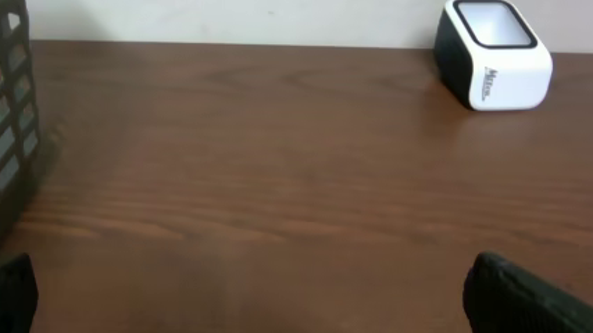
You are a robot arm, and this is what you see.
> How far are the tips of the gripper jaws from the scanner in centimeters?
43.1 cm
